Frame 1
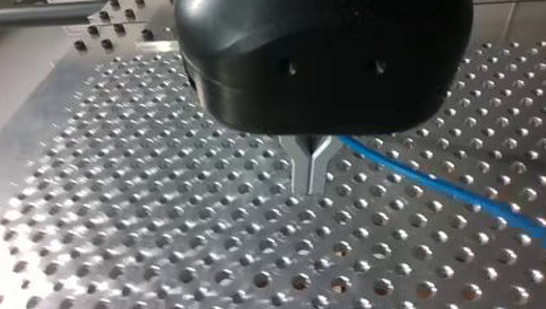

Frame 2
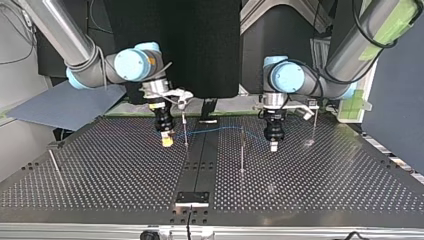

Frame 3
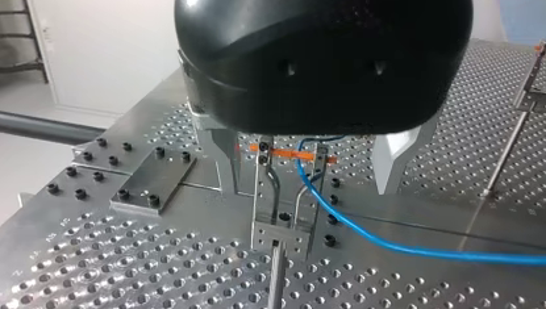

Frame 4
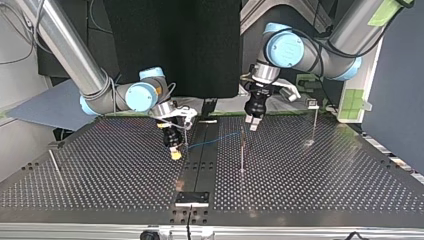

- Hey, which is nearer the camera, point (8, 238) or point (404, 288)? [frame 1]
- Point (404, 288)
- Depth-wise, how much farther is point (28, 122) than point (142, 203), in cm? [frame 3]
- 16.9 centimeters
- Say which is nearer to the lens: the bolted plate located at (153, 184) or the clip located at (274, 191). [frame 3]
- The clip
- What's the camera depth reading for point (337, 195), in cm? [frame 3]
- 42.0 centimeters
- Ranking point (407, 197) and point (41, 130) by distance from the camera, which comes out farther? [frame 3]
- Point (41, 130)
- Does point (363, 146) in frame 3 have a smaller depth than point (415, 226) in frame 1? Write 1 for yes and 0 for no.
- 0
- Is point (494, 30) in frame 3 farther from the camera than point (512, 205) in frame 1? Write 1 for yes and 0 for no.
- 1
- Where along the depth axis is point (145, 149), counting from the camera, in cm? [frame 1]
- 28.6 centimeters
